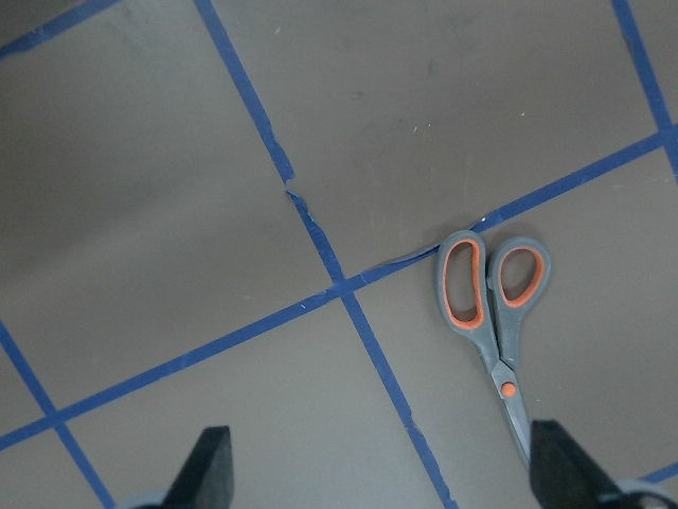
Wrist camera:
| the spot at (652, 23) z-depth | 311 millimetres |
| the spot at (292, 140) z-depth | 328 millimetres |
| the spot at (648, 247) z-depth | 338 millimetres |
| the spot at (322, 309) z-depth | 349 millimetres |
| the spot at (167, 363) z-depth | 358 millimetres |
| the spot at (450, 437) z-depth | 366 millimetres |
